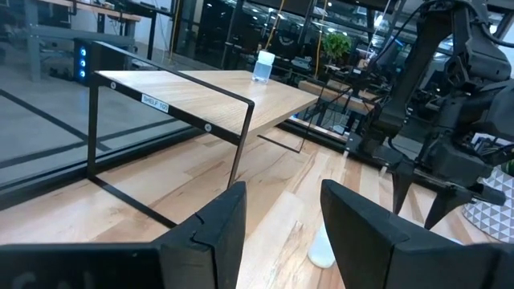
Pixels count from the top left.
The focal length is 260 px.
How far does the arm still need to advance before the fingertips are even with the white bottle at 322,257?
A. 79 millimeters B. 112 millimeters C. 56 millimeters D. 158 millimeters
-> D.
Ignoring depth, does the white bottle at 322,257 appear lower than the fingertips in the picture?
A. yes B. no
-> A.
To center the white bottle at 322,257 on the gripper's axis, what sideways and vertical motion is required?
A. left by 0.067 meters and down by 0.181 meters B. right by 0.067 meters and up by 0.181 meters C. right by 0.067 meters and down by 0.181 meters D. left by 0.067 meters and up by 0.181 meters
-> C.
